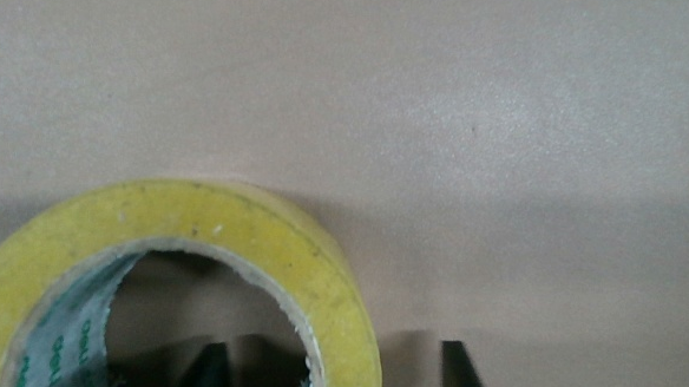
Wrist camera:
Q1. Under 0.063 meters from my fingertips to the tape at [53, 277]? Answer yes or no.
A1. no

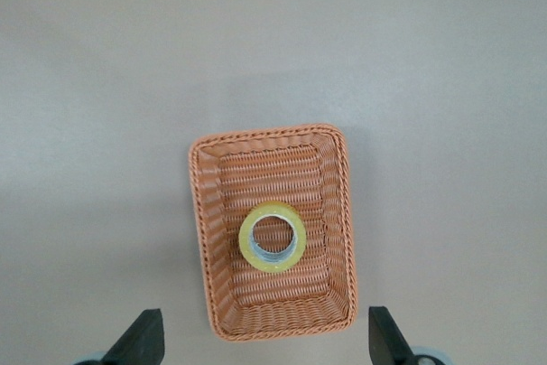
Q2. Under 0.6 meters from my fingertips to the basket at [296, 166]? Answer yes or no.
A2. yes

